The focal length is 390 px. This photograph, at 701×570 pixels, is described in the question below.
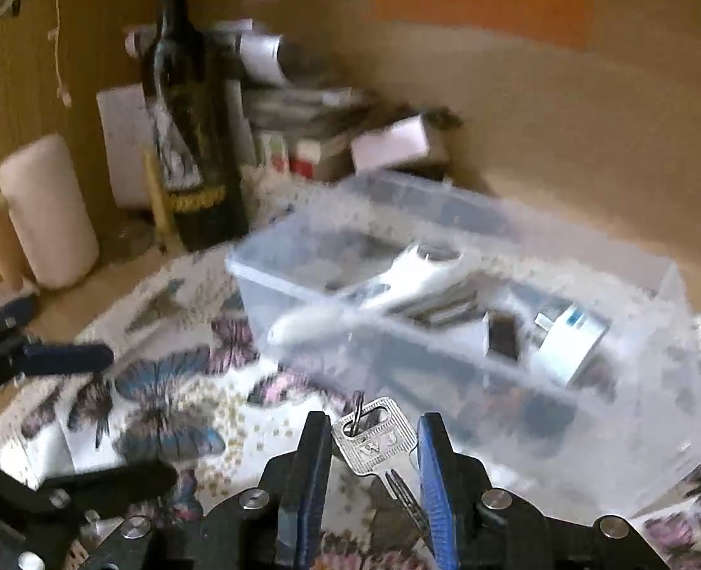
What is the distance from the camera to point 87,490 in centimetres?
9.4

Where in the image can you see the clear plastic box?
(654, 418)

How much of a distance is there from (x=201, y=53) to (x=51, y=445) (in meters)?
0.314

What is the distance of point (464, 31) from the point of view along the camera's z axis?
302 millimetres

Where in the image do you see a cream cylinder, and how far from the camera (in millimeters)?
(46, 214), 296 millimeters

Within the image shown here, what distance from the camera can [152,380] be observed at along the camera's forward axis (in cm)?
23.3

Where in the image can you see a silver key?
(374, 443)

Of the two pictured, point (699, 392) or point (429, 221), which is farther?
point (429, 221)

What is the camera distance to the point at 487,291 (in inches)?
11.80

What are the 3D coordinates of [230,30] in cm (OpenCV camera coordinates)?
(-10.7, -22.7, 28.3)

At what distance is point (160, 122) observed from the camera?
0.286 m

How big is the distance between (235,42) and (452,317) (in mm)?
296

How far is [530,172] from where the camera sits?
344 mm

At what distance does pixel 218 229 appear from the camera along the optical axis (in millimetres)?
357

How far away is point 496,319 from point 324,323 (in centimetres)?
13.8

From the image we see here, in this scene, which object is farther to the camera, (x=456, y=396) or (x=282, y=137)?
(x=282, y=137)

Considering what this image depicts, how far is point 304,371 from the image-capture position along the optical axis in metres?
0.229

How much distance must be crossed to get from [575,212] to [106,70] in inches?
20.72

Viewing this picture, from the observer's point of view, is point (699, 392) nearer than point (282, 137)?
Yes

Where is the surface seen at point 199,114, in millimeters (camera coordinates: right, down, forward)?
(-127, -145, 292)
